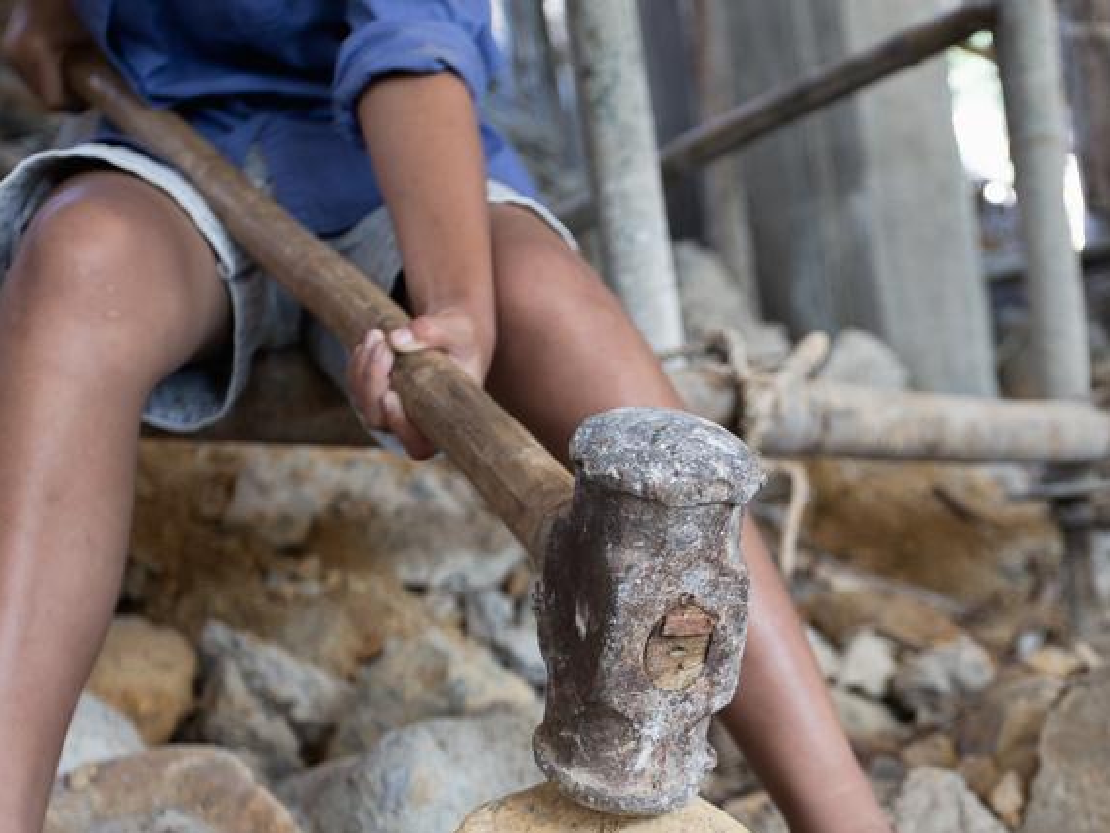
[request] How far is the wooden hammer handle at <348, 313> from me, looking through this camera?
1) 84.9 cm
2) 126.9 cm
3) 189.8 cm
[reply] 2
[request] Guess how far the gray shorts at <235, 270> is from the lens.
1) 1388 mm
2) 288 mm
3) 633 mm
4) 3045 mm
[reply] 1
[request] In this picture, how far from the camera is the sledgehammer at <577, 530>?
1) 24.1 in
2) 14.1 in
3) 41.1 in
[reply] 3
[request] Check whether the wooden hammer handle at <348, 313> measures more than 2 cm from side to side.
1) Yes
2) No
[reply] 1
